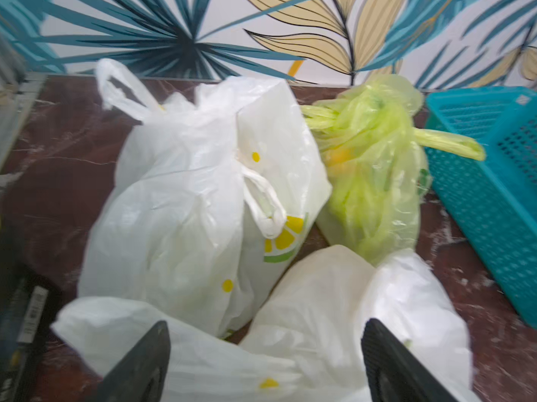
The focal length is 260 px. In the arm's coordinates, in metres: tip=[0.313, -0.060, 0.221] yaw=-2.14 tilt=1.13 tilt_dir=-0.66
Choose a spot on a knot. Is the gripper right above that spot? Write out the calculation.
Knot: at (347, 124)
Where the gripper would land: (229, 369)
Offset right in the picture ≈ 0.118 m
Offset up in the picture ≈ 0.227 m
Picture right, in the arm's axes = (cos(yaw), sin(yaw)) = (cos(-2.14), sin(-2.14)) = (-0.539, -0.842)
Picture up, in the arm's axes = (-sin(yaw), cos(yaw)) = (0.842, -0.539)
Move = offset right × picture right + offset up × picture up = 0.118 × (-0.539, -0.842) + 0.227 × (0.842, -0.539) = (0.128, -0.222) m
Target = tip + move = (0.313, -0.060) + (0.128, -0.222) = (0.441, -0.282) m
Distance to move = √(0.128² + (-0.222)²) = 0.256 m
Lined up (within 0.02 m)? 0.256 ≥ 0.02, so no
